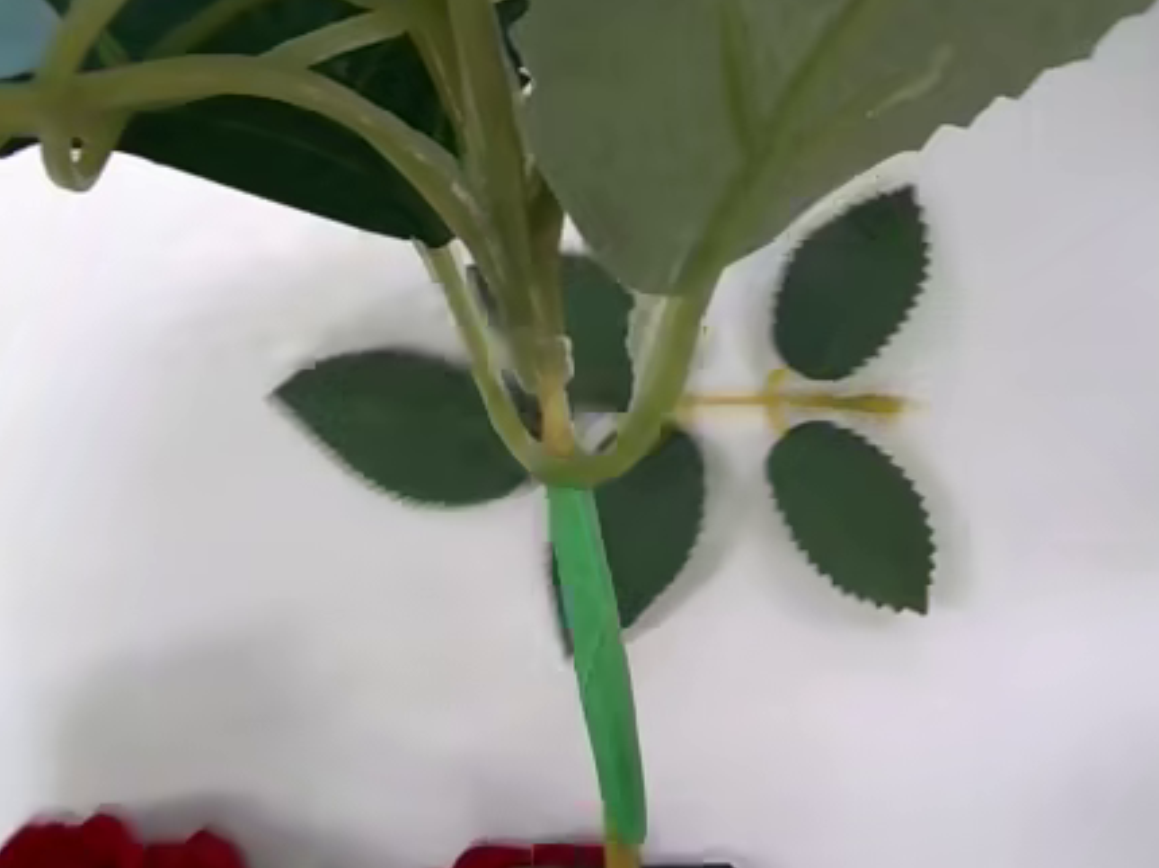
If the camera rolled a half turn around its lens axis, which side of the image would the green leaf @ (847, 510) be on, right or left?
left
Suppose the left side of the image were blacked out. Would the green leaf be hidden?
no
